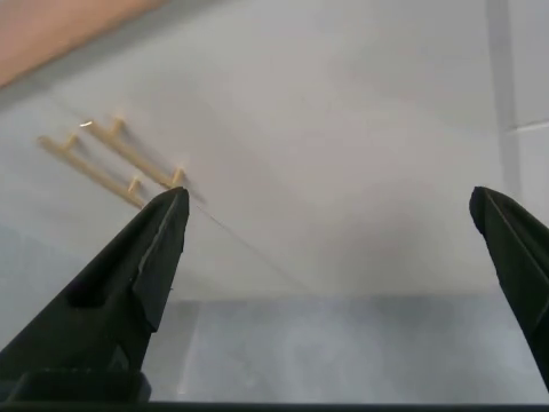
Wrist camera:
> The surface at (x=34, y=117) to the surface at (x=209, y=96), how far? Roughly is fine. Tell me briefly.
Roughly 8 in.
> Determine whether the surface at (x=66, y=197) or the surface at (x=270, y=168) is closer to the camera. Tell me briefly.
The surface at (x=270, y=168) sits closer.
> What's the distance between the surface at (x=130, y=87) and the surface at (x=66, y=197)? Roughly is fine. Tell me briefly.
About 12 in apart.
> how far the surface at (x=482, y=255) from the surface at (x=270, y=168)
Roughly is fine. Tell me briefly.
That's roughly 14 in.
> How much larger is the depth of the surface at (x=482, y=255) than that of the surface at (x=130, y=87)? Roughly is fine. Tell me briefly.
Close to 7 in.
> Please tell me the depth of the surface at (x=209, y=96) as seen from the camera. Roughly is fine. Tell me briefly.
It's 14 in away.
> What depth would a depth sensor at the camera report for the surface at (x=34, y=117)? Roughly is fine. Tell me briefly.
Around 16 in.
